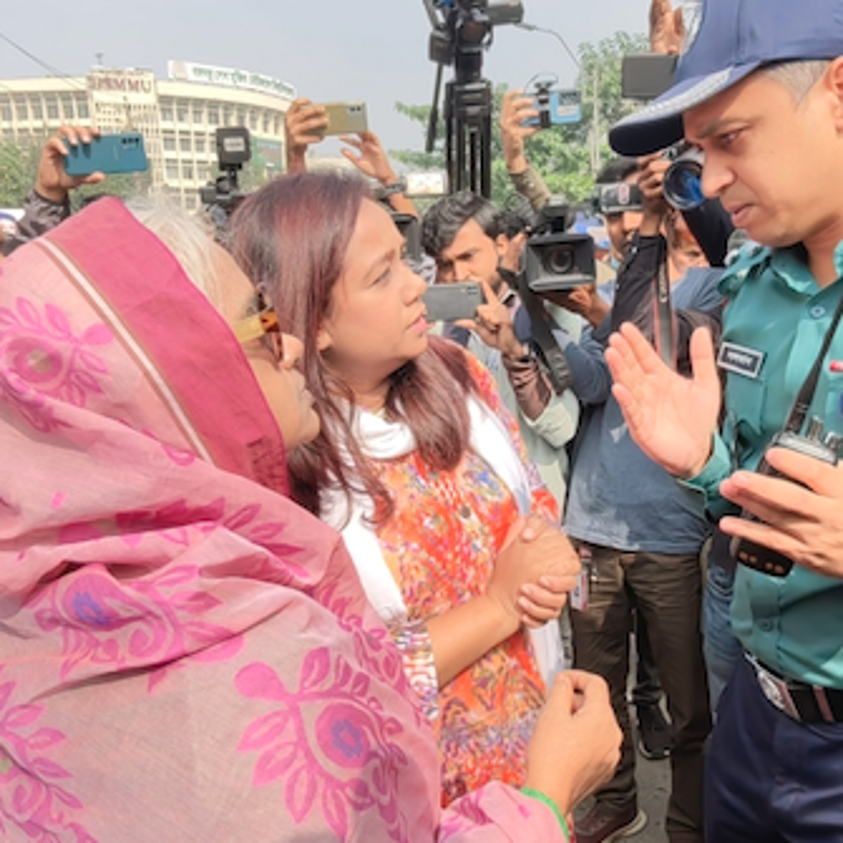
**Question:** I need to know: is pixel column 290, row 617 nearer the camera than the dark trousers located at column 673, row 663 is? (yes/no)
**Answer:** Yes.

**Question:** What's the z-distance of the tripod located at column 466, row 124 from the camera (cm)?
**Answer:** 344.7 centimeters.

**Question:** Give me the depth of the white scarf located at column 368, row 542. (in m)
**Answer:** 1.751 meters.

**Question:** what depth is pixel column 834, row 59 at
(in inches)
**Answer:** 64.3 inches.

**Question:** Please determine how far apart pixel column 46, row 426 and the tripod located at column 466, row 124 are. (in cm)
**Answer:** 250.9 centimeters.

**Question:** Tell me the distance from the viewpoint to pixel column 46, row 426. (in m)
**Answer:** 1.205 meters.

